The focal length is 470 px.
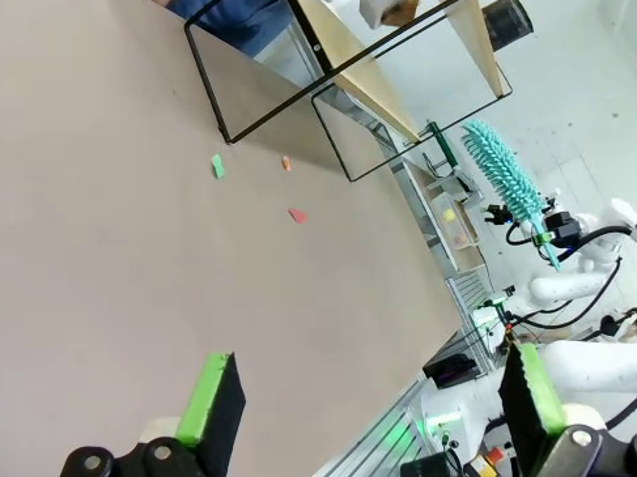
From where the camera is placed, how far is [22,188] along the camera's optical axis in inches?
11.09

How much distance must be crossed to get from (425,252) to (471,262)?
121.7 centimetres

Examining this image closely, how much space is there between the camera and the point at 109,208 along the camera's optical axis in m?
0.35

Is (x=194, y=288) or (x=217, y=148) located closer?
(x=194, y=288)

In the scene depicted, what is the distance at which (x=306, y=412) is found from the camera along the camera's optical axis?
44.8cm

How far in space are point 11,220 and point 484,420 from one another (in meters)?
1.01

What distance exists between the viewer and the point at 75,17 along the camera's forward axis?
1.313 ft

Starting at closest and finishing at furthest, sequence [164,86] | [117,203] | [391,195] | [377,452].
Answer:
[117,203], [164,86], [377,452], [391,195]

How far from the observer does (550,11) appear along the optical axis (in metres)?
2.93

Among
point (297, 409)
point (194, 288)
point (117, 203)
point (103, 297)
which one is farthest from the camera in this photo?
point (297, 409)

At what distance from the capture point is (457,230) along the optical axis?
2.25 meters

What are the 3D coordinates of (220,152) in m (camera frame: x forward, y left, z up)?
(0.543, 0.116, 0.101)

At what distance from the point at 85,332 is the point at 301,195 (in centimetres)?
44.5

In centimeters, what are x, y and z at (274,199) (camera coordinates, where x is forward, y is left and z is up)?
(60.5, 5.7, 5.0)

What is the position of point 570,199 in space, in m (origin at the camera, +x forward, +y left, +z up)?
(3.410, -2.014, 0.309)

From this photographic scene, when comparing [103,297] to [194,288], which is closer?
[103,297]

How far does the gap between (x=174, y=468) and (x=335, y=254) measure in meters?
0.61

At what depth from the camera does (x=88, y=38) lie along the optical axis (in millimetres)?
409

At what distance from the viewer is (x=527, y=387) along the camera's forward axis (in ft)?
0.39

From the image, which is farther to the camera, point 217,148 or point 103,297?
point 217,148

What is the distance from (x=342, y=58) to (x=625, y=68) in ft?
12.21

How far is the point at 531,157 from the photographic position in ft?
11.67

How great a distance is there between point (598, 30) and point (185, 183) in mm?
4045
